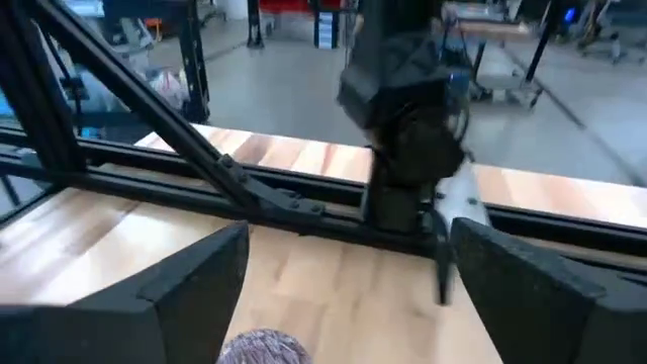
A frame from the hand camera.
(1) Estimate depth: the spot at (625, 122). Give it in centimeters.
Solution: Maybe 220.4 cm.
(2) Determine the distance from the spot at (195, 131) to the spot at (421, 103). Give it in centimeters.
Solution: About 20.7 cm, straight-line.
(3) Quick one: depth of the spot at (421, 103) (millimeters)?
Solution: Its depth is about 211 mm.
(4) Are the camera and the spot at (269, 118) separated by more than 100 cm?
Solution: yes
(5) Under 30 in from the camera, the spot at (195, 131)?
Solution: yes
